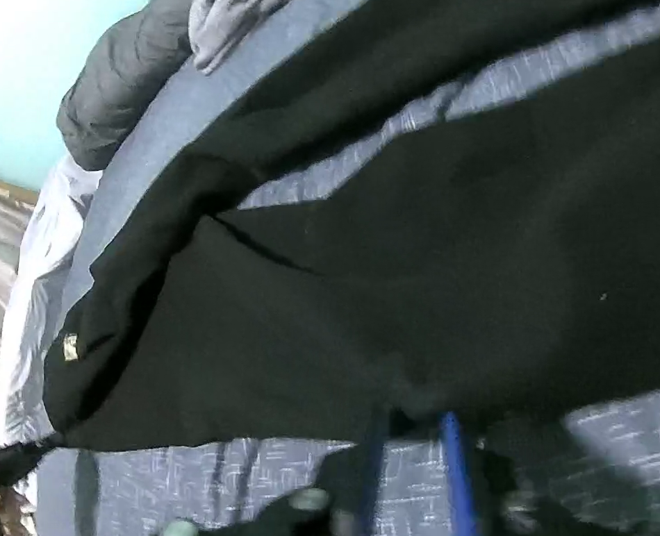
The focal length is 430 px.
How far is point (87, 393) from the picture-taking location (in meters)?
0.434

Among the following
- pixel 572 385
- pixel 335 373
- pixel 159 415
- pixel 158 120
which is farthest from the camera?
pixel 158 120

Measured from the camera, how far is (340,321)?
20.4 centimetres

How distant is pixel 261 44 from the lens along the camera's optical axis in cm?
55.0

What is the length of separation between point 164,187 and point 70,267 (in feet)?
2.987

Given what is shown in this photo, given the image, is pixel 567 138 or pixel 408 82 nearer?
pixel 567 138

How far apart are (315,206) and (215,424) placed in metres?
0.157

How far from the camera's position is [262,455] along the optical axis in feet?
0.754

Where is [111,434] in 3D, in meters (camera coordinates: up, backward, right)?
(-0.172, -0.405, -0.251)

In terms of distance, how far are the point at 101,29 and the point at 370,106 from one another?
137.1cm

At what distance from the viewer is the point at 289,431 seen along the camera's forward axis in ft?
0.717

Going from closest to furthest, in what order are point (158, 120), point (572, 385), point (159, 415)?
point (572, 385) → point (159, 415) → point (158, 120)

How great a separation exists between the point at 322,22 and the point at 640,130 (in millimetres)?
398

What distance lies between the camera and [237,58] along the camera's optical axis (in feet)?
1.981

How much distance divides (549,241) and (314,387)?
135 millimetres

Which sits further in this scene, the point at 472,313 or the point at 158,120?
the point at 158,120

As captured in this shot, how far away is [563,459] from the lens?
118mm

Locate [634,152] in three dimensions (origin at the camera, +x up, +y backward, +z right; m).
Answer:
(0.046, -0.122, 0.106)

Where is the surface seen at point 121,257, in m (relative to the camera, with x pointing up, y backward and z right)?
(0.016, -0.420, -0.225)

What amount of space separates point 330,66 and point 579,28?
185 millimetres

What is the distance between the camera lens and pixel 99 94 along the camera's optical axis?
97.1 centimetres

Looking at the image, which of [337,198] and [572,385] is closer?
[572,385]

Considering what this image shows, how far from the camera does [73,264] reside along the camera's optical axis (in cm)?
103.8
